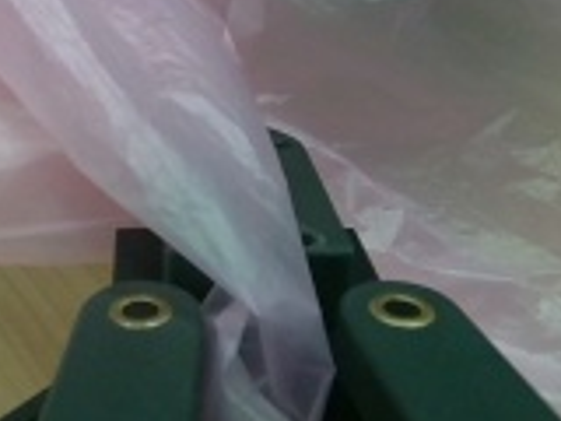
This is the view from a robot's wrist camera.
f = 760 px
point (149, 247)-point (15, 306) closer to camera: point (149, 247)
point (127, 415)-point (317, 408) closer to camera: point (127, 415)
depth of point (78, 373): 6.1 centimetres
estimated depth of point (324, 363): 7.7 centimetres
